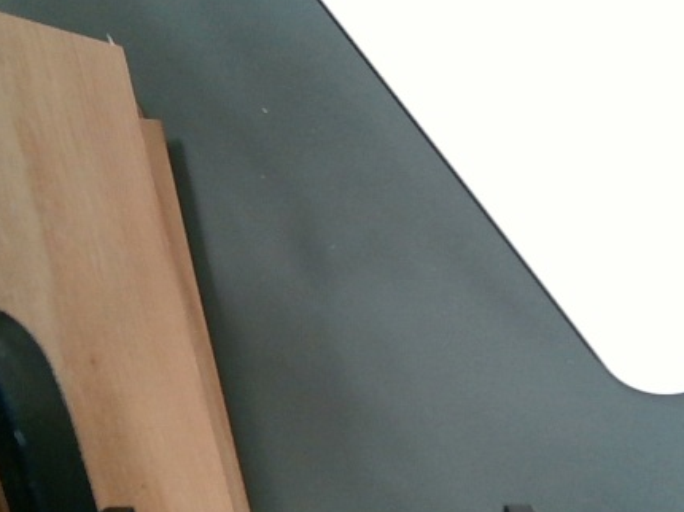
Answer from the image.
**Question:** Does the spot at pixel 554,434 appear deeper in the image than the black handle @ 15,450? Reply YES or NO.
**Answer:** YES

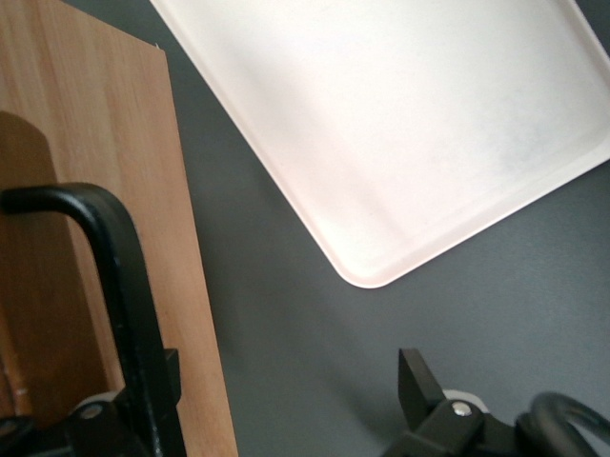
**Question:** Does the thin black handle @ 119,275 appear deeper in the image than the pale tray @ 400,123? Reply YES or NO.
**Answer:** NO

